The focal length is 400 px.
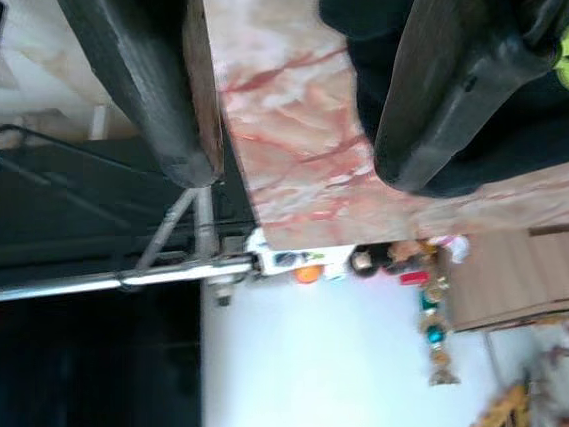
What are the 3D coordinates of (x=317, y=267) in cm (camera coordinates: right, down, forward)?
(11.1, 18.2, 134.8)

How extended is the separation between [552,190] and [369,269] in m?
0.859

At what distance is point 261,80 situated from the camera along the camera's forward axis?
10.47 inches

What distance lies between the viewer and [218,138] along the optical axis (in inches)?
3.86

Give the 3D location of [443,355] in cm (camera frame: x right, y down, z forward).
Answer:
(51.8, 46.3, 129.0)

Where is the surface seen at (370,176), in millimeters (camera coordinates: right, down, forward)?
(92, -40, 428)

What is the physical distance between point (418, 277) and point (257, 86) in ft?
3.598

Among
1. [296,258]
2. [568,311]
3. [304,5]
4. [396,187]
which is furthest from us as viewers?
[296,258]

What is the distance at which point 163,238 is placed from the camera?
55.9 cm

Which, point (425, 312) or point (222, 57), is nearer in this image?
point (222, 57)

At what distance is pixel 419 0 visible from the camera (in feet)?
0.244

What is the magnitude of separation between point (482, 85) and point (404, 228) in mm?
591

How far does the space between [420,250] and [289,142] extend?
1.038 meters

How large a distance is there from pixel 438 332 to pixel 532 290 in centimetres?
47.0

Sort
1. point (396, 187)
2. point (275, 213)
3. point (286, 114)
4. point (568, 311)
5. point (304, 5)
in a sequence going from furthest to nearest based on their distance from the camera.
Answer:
point (568, 311) > point (275, 213) > point (286, 114) > point (304, 5) > point (396, 187)

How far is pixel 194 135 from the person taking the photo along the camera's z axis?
2.79 inches

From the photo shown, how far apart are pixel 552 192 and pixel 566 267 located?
1.424 feet

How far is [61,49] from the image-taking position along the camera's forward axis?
1176mm

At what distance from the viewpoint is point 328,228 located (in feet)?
1.935

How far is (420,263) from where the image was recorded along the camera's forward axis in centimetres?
127.4

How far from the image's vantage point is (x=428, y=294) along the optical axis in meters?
1.294

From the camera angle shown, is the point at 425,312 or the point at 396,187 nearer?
the point at 396,187

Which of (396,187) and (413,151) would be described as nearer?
(413,151)
